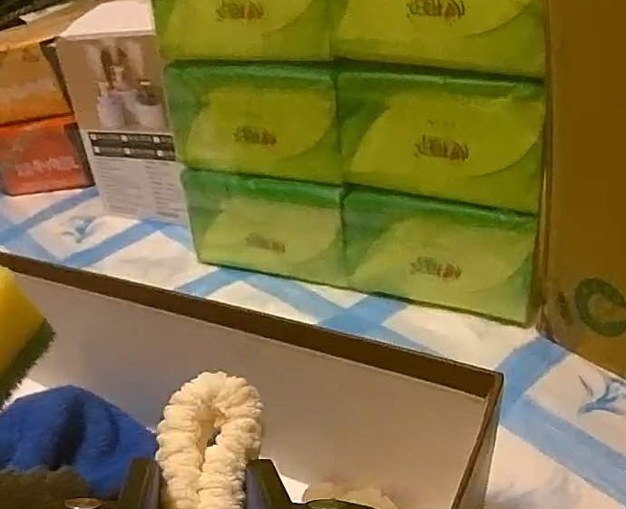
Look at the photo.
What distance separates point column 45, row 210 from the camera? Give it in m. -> The camera is 0.644 metres from point column 45, row 210.
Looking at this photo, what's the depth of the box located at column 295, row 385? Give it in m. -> Approximately 0.303 metres.
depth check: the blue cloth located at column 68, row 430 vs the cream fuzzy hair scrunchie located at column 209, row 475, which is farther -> It would be the blue cloth.
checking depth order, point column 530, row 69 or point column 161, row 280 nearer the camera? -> The closer one is point column 530, row 69.
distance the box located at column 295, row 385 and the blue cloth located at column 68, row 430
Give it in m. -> Around 0.127 metres.
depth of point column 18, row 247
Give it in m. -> About 0.589 metres.
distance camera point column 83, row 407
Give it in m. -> Approximately 0.348 metres.
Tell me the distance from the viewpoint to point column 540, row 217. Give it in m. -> Looks like 0.398 metres.
